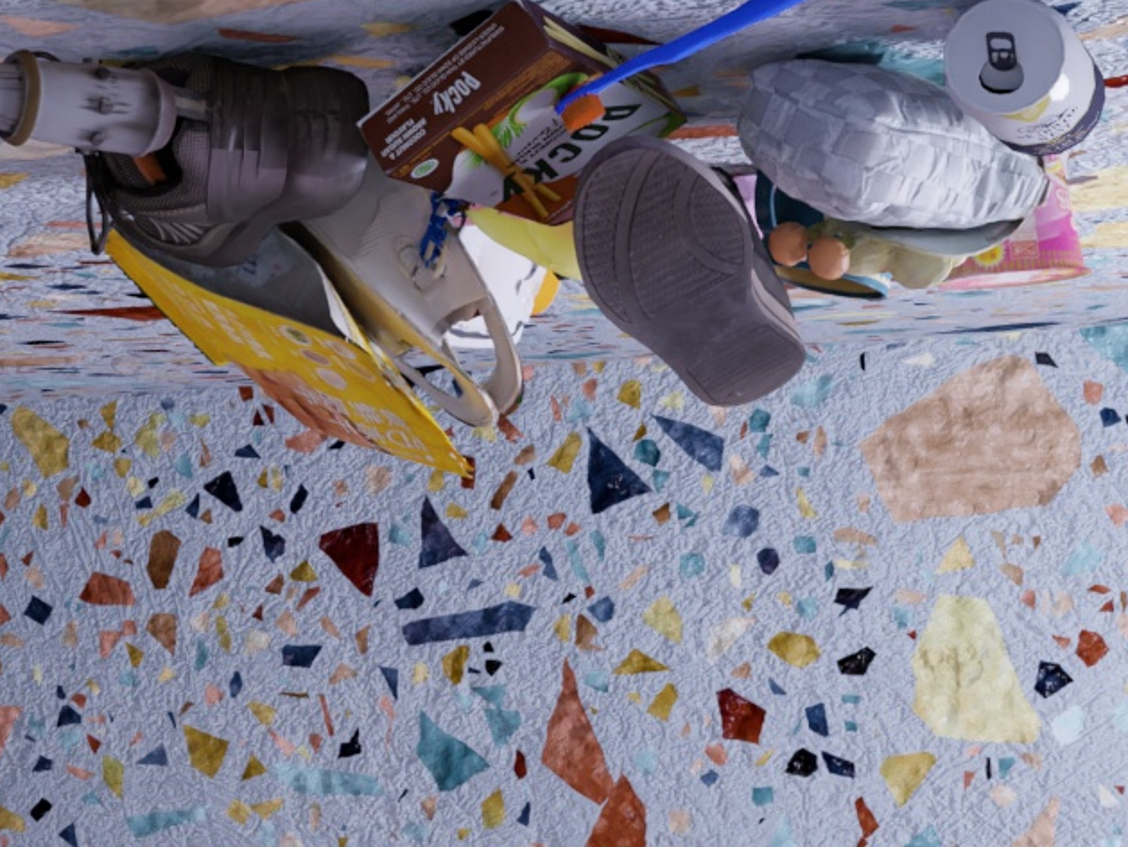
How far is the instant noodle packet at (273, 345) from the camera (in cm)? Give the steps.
Opposite edges: (109, 233), (469, 472)
Actual size ≈ 26.1 cm
Size in the image = sqrt((469 - 109)^2 + (472 - 233)^2) = 432 px
Focal length ≈ 1650 px
Distance = focal length * actual size / size in the image = 1650 * 26.1 / 432 = 99.7 cm
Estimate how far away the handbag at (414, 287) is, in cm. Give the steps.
Opposite edges: (289, 227), (522, 393)
Actual size ≈ 18.2 cm
Size in the image = sqrt((522 - 289)^2 + (393 - 227)^2) = 286 px
Distance = focal length * actual size / size in the image = 1650 * 18.2 / 286 = 105.0 cm
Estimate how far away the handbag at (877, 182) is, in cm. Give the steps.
Opposite edges: (756, 71), (991, 246)
Actual size ≈ 16.2 cm
Size in the image = sqrt((991 - 756)^2 + (246 - 71)^2) = 293 px
Distance = focal length * actual size / size in the image = 1650 * 16.2 / 293 = 91.2 cm
